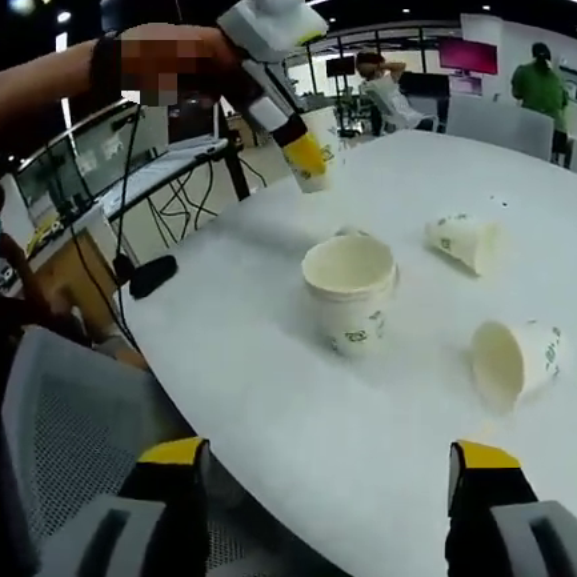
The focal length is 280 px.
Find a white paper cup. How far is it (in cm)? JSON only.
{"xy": [351, 269], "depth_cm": 22.1}
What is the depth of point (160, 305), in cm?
36.8
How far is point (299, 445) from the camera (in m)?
0.21
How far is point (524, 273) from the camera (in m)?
0.31
